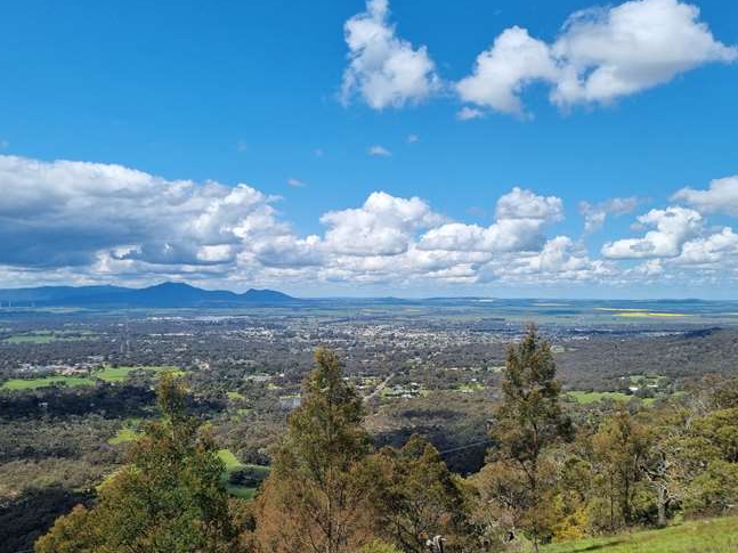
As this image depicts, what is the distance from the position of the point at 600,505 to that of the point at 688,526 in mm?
16110

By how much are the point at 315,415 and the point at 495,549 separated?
89.2 ft

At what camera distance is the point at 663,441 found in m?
50.2

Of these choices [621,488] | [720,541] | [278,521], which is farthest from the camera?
[621,488]

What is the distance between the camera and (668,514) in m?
44.1

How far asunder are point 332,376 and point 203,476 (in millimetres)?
7219

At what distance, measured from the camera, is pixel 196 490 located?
71.9ft

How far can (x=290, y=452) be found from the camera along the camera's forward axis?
84.5 ft

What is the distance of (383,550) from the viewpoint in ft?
98.8

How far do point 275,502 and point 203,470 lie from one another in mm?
9630

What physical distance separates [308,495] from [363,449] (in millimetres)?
3727

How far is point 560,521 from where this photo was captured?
45.3 meters

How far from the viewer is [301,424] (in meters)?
25.1

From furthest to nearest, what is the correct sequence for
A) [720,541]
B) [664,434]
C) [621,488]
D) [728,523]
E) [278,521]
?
[664,434]
[621,488]
[278,521]
[728,523]
[720,541]

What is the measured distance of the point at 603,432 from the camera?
153 ft

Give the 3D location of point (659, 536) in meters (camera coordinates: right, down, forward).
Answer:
(13.97, 12.62, 25.16)

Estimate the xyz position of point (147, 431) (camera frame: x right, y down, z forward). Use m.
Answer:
(-9.65, 6.84, 22.43)

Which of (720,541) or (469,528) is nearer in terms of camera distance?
(720,541)

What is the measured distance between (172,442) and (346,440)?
8.03 m

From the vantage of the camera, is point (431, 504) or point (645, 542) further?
point (431, 504)

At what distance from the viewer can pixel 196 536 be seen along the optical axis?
2143 cm

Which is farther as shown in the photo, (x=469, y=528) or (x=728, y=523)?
(x=469, y=528)

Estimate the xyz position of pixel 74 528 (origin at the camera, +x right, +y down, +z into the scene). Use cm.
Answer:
(-2120, 1828, 3658)
